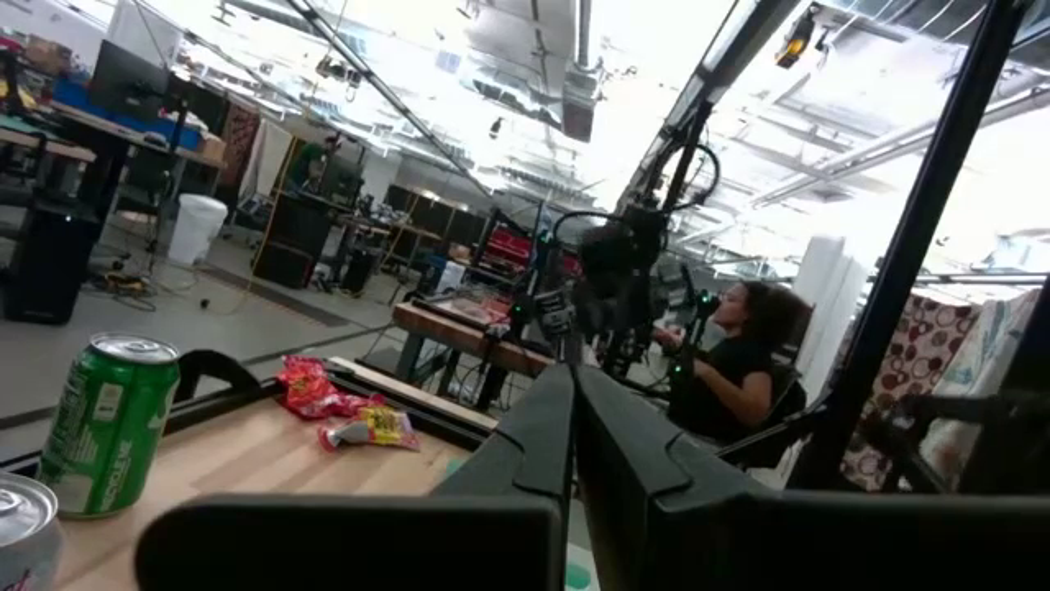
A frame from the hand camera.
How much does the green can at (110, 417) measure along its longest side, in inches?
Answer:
5
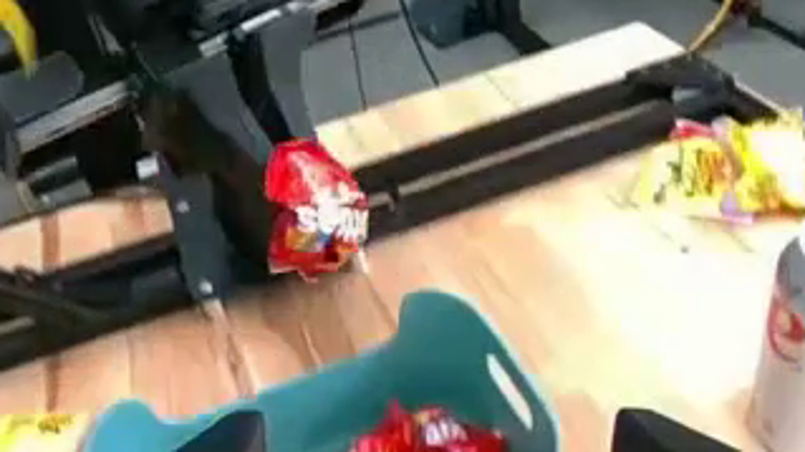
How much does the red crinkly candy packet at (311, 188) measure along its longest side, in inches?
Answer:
2
